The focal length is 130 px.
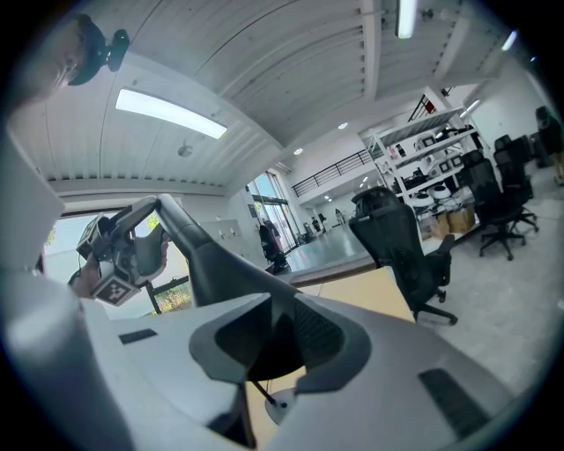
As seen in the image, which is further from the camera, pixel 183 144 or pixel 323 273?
pixel 323 273

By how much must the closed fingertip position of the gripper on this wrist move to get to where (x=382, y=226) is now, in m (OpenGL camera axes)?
(0.582, 0.068, -0.554)

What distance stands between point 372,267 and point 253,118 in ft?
9.221

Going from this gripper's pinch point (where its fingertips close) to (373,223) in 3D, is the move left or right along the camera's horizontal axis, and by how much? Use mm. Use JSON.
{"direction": "right", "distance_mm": 545}

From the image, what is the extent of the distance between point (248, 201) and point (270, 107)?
2792 mm

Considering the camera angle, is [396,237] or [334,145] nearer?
[396,237]

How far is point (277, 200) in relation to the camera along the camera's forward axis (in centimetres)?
475.0

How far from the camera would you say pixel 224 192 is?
124.25 inches

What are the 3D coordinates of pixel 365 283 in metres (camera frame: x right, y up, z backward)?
(0.399, -0.262, -0.559)

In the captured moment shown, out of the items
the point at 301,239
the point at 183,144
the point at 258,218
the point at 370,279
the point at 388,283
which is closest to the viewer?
the point at 388,283

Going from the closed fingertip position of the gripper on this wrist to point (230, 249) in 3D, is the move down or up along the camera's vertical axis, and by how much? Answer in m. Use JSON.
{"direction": "down", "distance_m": 0.319}

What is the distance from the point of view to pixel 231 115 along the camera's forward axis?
1.395m

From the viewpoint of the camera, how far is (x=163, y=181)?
1.865 metres

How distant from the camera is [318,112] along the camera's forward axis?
1.828 meters

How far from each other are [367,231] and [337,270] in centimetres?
156.9

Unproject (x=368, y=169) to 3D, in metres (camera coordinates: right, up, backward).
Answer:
(3.055, 2.138, -4.019)

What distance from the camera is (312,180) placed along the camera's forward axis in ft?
15.810

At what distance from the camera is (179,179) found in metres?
2.080

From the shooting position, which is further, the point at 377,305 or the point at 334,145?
the point at 334,145

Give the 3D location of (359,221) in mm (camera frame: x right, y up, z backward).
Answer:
(491, 50, -778)

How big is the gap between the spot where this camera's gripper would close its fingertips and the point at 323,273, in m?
2.429

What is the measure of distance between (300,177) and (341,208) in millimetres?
2032

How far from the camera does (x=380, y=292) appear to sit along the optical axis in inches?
17.12

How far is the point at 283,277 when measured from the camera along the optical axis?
2971 mm

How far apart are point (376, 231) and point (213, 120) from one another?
1.782m

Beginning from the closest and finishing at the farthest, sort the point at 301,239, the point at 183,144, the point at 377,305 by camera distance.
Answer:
the point at 377,305
the point at 183,144
the point at 301,239

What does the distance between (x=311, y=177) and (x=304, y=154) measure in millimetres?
941
